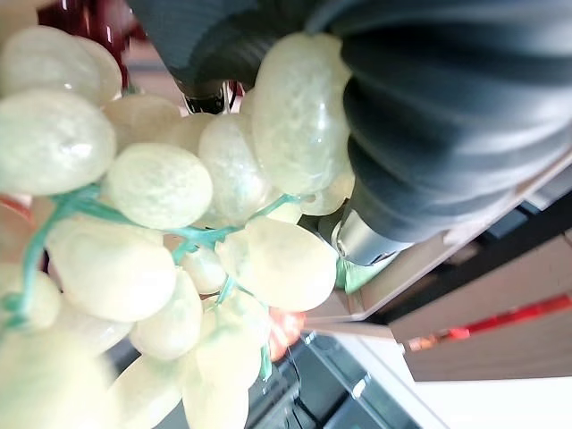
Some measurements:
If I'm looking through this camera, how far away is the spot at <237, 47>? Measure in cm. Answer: Somewhere near 6.4 centimetres.
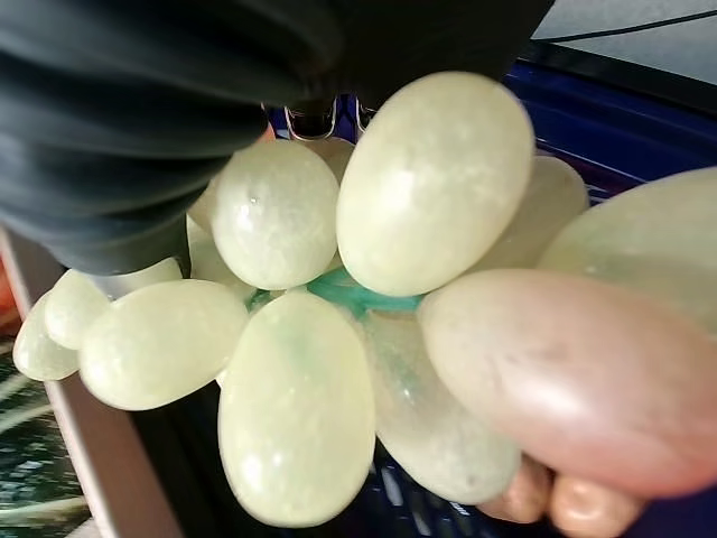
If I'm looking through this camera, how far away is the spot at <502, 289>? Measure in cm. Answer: Somewhere near 6.6 centimetres.
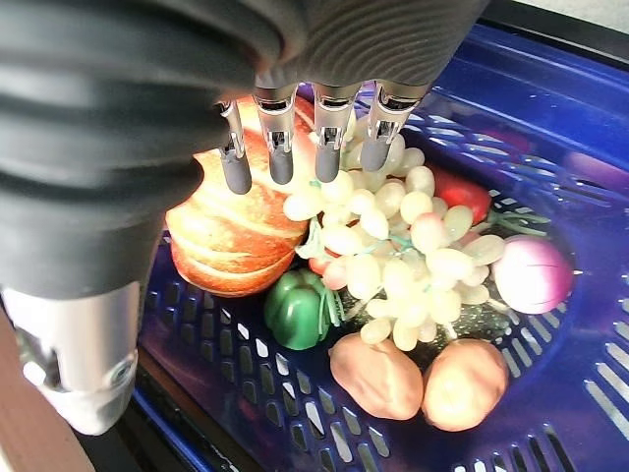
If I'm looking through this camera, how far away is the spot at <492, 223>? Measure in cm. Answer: Somewhere near 27.6 centimetres.
